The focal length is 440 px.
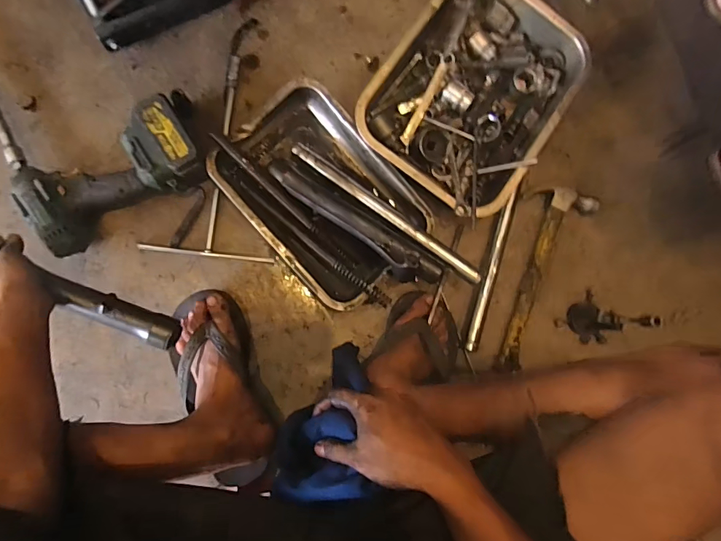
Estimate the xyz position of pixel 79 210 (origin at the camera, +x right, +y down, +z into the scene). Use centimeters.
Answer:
(-38.4, -8.2, 59.0)

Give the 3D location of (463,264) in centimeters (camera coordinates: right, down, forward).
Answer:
(14.9, -0.9, 64.2)

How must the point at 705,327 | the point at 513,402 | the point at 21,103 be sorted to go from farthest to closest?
the point at 705,327, the point at 21,103, the point at 513,402

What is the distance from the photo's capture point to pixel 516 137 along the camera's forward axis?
73.6 cm

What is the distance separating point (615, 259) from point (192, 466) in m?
0.74

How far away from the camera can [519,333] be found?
71.5 cm

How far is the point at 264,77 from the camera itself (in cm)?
70.8

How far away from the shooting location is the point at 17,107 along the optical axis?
63.1cm

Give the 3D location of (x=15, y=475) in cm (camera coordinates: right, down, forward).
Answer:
(-25.5, 15.1, 31.8)

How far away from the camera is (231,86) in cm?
68.9

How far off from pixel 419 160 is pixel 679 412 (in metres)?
0.47

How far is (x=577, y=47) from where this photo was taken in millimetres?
725

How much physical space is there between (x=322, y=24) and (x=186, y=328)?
537mm

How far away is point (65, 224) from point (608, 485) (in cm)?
68.9

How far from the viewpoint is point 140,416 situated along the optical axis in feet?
2.09

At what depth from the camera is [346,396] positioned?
43.3 centimetres

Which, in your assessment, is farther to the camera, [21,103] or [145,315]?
[21,103]

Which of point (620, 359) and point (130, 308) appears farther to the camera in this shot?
point (130, 308)

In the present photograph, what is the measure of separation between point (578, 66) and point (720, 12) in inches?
16.94

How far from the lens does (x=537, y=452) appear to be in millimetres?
405

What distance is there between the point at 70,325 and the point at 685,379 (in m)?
0.76

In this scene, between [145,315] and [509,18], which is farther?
[509,18]

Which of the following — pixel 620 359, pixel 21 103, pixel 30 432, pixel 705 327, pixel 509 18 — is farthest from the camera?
pixel 705 327
